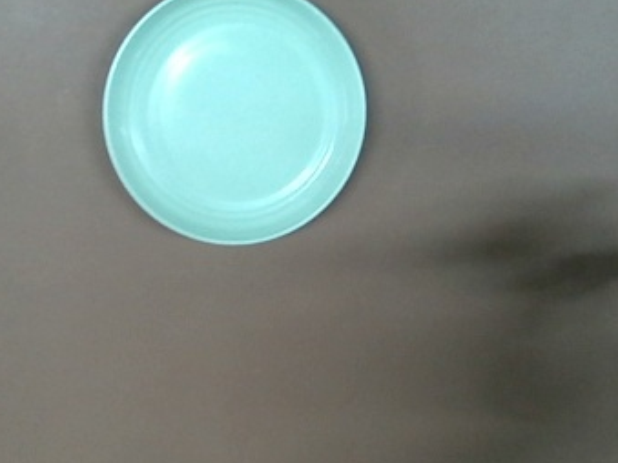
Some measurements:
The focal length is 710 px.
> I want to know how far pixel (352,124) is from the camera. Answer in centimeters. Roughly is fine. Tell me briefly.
The estimated depth of pixel (352,124) from the camera is 55 cm.
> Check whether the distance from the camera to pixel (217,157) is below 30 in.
yes
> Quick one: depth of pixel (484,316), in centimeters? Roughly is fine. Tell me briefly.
The z-distance from the camera to pixel (484,316) is 62 cm.
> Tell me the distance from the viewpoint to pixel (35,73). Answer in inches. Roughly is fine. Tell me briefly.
The depth of pixel (35,73) is 21 in.
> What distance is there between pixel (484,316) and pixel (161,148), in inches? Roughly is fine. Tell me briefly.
Going straight from pixel (484,316) to pixel (161,148) covers 12 in.
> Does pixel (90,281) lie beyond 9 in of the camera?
yes
